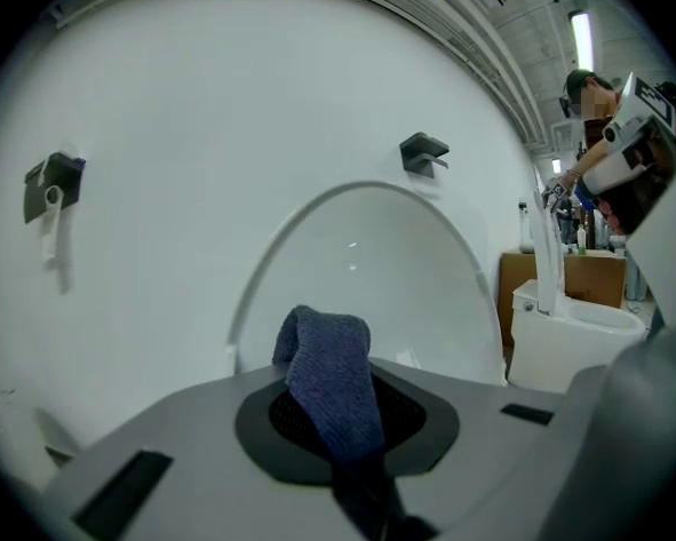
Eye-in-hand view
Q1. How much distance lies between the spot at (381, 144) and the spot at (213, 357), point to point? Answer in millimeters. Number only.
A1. 747

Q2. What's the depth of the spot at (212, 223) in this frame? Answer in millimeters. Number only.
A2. 312

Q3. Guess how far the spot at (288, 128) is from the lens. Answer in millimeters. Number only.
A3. 358

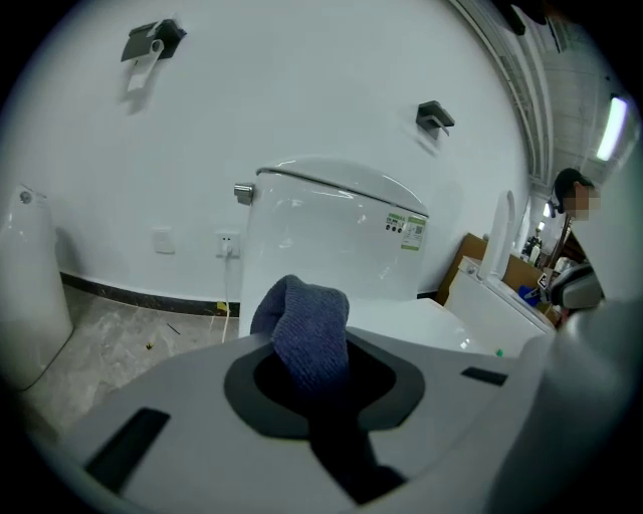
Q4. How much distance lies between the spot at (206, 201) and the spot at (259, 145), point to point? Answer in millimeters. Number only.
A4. 241

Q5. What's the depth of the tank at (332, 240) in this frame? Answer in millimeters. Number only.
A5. 248

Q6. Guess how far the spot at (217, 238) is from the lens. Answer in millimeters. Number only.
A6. 460

